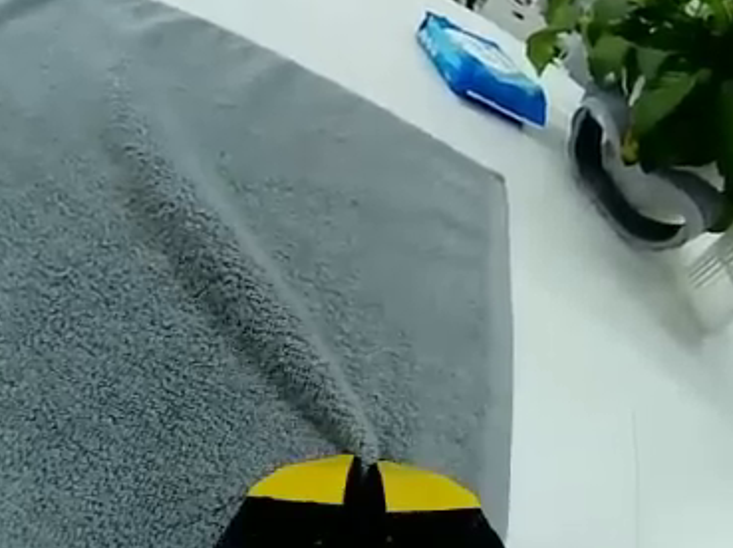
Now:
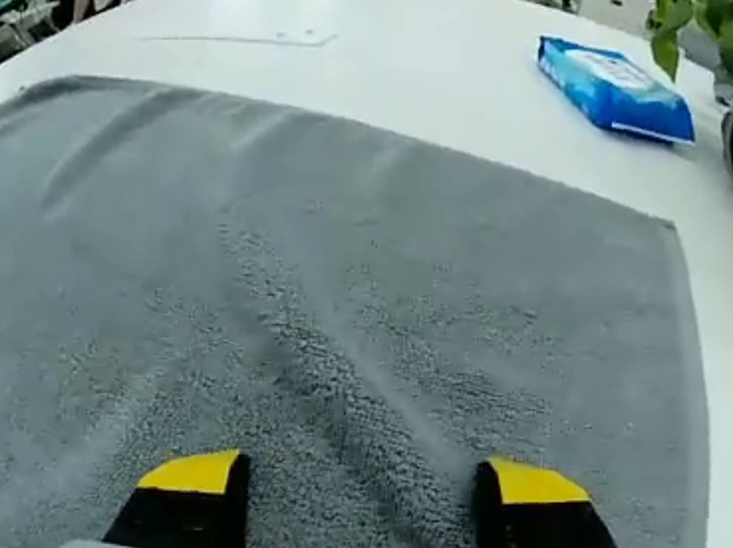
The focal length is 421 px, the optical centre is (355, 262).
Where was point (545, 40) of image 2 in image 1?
[430, 15]
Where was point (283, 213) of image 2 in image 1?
[158, 87]
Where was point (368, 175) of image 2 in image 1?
[238, 75]
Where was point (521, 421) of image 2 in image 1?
[332, 278]
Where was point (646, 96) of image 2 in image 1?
[507, 78]
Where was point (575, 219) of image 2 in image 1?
[411, 148]
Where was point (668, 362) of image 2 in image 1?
[477, 270]
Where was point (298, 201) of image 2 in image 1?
[174, 81]
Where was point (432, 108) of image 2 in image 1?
[308, 41]
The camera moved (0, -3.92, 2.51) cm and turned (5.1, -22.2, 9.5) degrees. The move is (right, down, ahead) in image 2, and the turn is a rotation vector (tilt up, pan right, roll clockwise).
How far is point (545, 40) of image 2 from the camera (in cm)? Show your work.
Same point in image 1: (430, 15)
Lens distortion: too large to triangulate
Depth ≈ 36.7 cm
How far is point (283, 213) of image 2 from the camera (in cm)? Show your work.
Same point in image 1: (158, 87)
Lens distortion: too large to triangulate
Depth ≈ 20.4 cm
